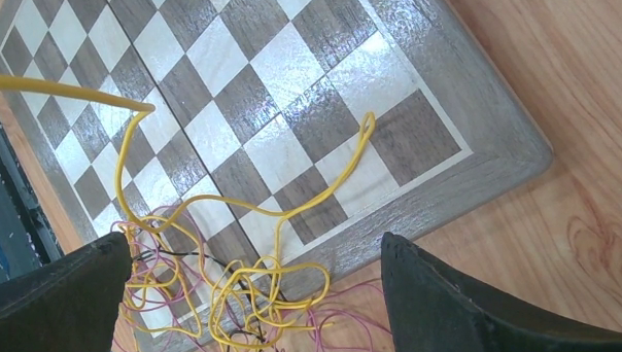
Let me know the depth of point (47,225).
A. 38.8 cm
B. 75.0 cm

A. 38.8 cm

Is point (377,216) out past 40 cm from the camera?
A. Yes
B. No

B. No

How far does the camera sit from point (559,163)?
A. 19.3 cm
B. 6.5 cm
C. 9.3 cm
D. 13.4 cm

A. 19.3 cm

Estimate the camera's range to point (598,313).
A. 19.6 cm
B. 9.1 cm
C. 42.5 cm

A. 19.6 cm

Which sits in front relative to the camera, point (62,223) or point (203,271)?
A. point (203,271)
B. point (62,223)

A. point (203,271)

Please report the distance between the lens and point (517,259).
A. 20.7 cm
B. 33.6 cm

A. 20.7 cm

